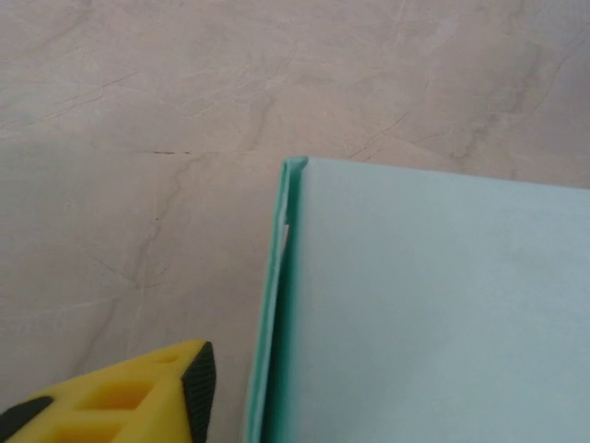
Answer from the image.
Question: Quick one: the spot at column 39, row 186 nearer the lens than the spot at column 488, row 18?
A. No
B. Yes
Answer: B

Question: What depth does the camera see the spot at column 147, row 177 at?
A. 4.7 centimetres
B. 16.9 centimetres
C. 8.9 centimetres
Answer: B

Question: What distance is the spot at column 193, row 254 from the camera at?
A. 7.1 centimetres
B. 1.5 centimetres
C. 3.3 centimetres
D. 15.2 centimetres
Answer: D

